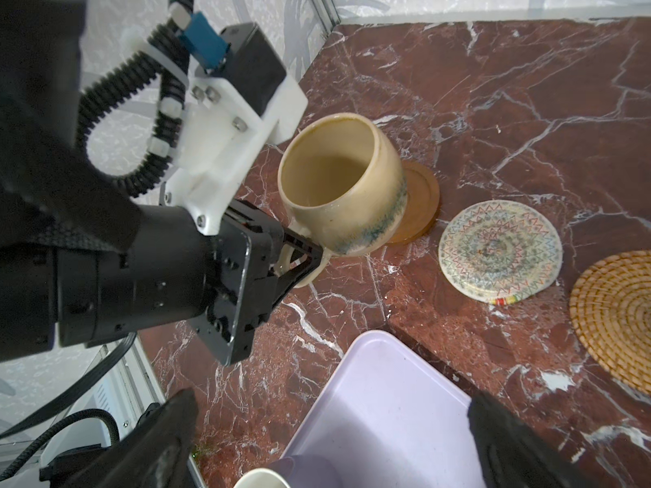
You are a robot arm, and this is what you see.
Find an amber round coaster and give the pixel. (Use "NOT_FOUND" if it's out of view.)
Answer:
[421, 202]
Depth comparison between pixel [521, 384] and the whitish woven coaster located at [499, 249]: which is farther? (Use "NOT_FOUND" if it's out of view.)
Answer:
The whitish woven coaster located at [499, 249].
